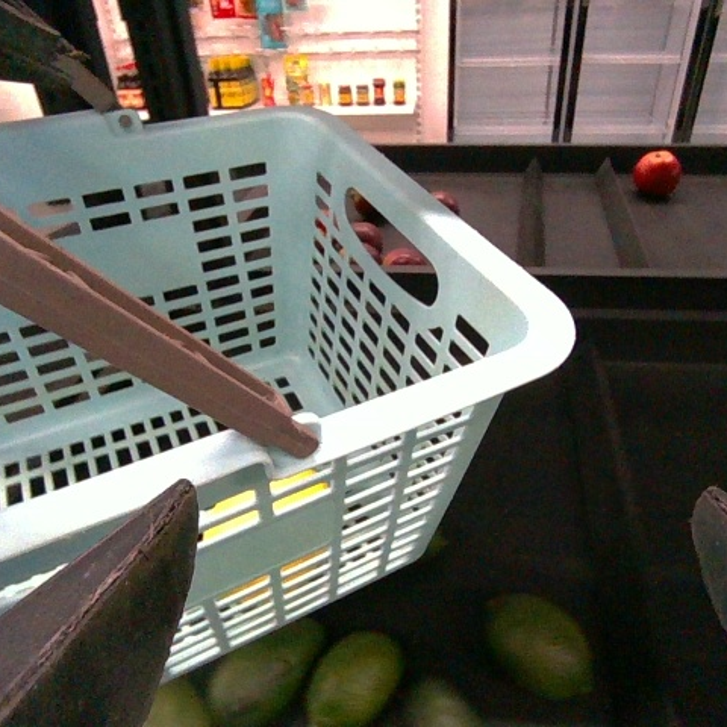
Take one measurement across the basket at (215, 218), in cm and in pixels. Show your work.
Actual span ≈ 31.6 cm
Opposite edges: (242, 112), (242, 642)
Span in pixels = 642 − 112 = 530 px
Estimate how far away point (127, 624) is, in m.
0.078
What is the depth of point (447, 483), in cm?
28.6
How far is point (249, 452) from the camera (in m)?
0.176
